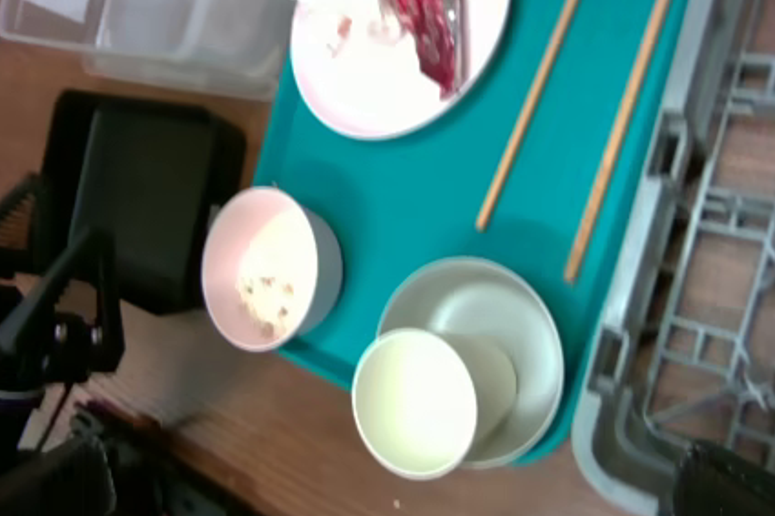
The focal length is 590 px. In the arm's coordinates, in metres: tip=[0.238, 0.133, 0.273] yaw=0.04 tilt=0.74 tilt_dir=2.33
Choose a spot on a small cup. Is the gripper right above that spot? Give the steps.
Small cup: pixel (434, 389)
Going straight down, the gripper lands at: (616, 371)
Offset right in the image ≈ -0.094 m
Offset up in the image ≈ -0.014 m
Image right, in the arm's axes = (cos(yaw), sin(yaw)) = (cos(0.04), sin(0.04)) = (0.999, 0.040)
Image up, in the arm's axes = (-sin(yaw), cos(yaw)) = (-0.040, 0.999)
Move = offset right × image right + offset up × image up = -0.094 × (0.999, 0.040) + (-0.014) × (-0.040, 0.999) = (-0.093, -0.018) m
Goal = tip + move = (0.238, 0.133) + (-0.093, -0.018) = (0.145, 0.115) m
Distance to move = √((-0.093)² + (-0.018)²) = 0.095 m
Lined up (within 0.02 m)? 0.095 ≥ 0.02, so no
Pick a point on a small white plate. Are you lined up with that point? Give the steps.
Small white plate: pixel (462, 298)
Going straight down, the gripper lands at: (616, 371)
Offset right in the image ≈ -0.109 m
Offset up in the image ≈ 0.035 m
Image right, in the arm's axes = (cos(yaw), sin(yaw)) = (cos(0.04), sin(0.04)) = (0.999, 0.040)
Image up, in the arm's axes = (-sin(yaw), cos(yaw)) = (-0.040, 0.999)
Move = offset right × image right + offset up × image up = -0.109 × (0.999, 0.040) + 0.035 × (-0.040, 0.999) = (-0.110, 0.031) m
Goal = tip + move = (0.238, 0.133) + (-0.110, 0.031) = (0.128, 0.164) m
Distance to move = √((-0.110)² + 0.031²) = 0.114 m
Lined up (within 0.02 m)? 0.114 ≥ 0.02, so no
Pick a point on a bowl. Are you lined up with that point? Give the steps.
Bowl: pixel (272, 258)
Going straight down, the gripper lands at: (616, 371)
Offset right in the image ≈ -0.275 m
Offset up in the image ≈ 0.069 m
Image right, in the arm's axes = (cos(yaw), sin(yaw)) = (cos(0.04), sin(0.04)) = (0.999, 0.040)
Image up, in the arm's axes = (-sin(yaw), cos(yaw)) = (-0.040, 0.999)
Move = offset right × image right + offset up × image up = -0.275 × (0.999, 0.040) + 0.069 × (-0.040, 0.999) = (-0.277, 0.058) m
Goal = tip + move = (0.238, 0.133) + (-0.277, 0.058) = (-0.039, 0.191) m
Distance to move = √((-0.277)² + 0.058²) = 0.283 m
Lined up (within 0.02 m)? 0.283 ≥ 0.02, so no
